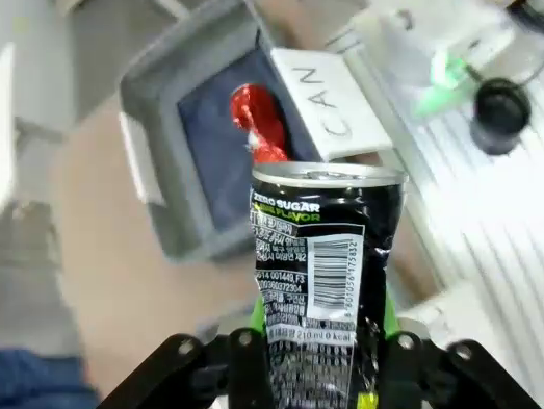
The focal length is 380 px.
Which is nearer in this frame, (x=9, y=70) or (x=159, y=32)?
(x=9, y=70)

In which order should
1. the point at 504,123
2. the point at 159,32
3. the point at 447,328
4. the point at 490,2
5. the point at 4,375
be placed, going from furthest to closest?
the point at 159,32 → the point at 4,375 → the point at 490,2 → the point at 504,123 → the point at 447,328

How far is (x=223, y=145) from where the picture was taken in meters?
0.513

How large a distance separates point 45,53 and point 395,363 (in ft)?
8.829

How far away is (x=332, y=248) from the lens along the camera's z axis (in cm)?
10.5

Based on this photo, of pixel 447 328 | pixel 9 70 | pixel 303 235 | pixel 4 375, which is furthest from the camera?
pixel 9 70

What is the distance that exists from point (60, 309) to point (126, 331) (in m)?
1.498

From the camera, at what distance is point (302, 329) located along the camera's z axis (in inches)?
4.38

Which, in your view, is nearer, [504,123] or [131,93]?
[504,123]

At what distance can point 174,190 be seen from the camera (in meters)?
0.502

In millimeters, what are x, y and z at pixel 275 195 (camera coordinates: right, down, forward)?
(1, -3, 106)

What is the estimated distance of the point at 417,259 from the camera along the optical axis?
0.393m

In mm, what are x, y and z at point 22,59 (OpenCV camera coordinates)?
(-1560, -887, 1862)

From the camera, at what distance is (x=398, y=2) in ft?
1.239

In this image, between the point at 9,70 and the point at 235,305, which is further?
the point at 9,70

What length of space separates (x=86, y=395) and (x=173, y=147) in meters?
0.514

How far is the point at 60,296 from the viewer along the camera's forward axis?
69.18 inches

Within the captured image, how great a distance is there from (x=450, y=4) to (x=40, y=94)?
88.81 inches

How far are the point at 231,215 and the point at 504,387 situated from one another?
428 mm

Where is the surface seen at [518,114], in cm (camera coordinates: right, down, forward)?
(31.1, -11.5, 39.8)

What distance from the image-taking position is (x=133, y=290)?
55.8 centimetres

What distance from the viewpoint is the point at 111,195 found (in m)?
0.607

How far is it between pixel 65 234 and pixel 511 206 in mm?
774
